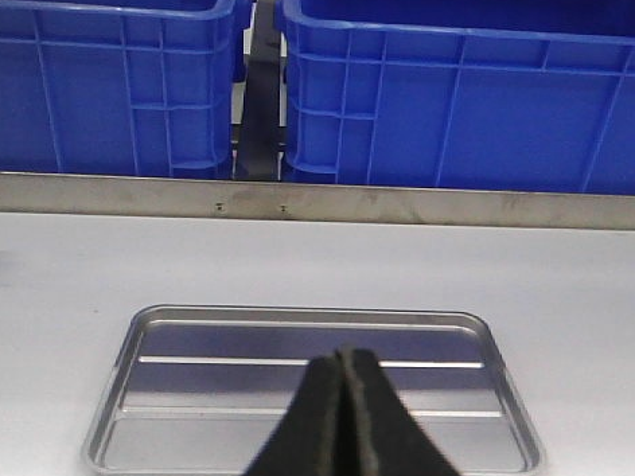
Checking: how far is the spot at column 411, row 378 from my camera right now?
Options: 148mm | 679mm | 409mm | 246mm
409mm
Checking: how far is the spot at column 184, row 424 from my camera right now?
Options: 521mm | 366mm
366mm
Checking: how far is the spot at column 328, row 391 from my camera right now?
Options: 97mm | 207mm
97mm
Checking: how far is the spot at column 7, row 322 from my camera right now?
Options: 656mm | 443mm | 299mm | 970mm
443mm
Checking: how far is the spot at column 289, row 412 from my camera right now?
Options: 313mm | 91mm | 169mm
91mm
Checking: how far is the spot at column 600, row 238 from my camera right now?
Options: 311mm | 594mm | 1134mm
594mm
